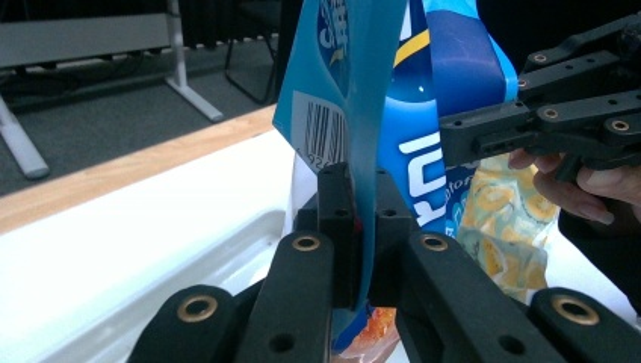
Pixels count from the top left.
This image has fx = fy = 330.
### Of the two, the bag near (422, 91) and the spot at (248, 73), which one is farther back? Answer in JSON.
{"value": "spot at (248, 73)"}

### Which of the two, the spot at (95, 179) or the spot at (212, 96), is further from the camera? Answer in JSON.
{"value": "spot at (212, 96)"}

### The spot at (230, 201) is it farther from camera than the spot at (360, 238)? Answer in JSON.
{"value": true}

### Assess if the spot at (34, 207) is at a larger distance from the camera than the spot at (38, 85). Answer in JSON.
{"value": false}

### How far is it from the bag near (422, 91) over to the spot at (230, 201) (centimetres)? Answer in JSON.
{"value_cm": 31.5}

